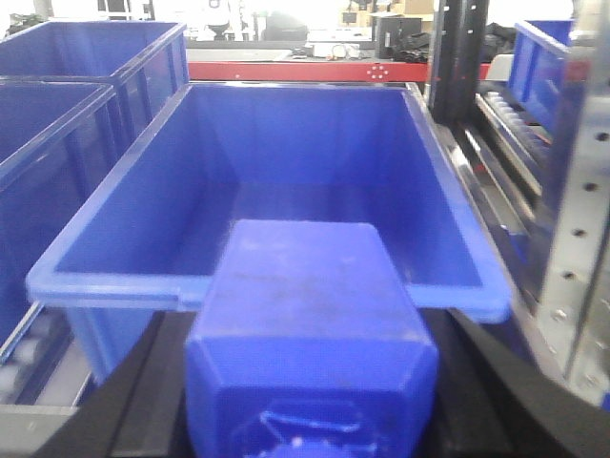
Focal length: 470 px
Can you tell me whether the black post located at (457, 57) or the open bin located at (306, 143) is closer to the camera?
The open bin is nearer.
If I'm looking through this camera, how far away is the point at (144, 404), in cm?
7.6cm or so.
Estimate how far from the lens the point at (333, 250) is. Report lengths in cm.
I'd say 10.4cm.
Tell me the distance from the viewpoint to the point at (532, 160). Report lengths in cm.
The point at (532, 160) sits about 78.2cm away.
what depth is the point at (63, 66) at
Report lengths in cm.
It's about 115.3cm away.
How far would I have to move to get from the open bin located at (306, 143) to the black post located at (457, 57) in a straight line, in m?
I'd say 0.457m.
